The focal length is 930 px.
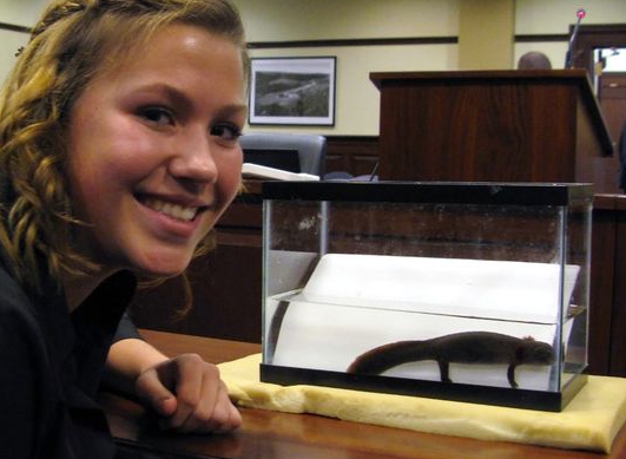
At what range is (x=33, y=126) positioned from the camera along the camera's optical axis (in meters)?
0.90

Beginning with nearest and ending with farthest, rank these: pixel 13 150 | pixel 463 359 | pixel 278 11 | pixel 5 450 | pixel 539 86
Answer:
pixel 5 450, pixel 13 150, pixel 463 359, pixel 539 86, pixel 278 11

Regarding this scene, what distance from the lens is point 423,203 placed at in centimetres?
112

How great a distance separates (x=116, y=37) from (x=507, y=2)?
8210mm

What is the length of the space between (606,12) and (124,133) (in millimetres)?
8332

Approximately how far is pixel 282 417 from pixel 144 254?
0.94 feet

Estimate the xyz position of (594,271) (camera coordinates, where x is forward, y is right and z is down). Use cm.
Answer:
(247, 74, 11)

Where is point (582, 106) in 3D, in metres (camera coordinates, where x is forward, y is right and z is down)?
(2.61, 0.75, -0.34)

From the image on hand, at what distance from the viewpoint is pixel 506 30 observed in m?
8.73

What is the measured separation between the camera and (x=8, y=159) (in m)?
0.92

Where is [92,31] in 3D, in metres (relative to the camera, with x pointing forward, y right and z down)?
(0.95, -0.22, -0.20)

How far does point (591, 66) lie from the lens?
8.79m

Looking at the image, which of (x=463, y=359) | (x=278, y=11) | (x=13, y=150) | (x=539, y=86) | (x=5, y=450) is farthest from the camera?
(x=278, y=11)

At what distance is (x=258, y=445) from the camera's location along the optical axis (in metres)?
0.98

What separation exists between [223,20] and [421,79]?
170 cm

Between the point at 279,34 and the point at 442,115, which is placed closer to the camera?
the point at 442,115

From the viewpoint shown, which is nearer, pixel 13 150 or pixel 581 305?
pixel 13 150

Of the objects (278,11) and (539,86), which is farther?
(278,11)

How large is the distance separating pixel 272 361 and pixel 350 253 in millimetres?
181

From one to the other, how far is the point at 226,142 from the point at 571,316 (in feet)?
1.55

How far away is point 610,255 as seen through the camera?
2.45 metres

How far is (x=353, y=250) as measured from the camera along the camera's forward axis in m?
1.25

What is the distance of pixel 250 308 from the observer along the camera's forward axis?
107 inches
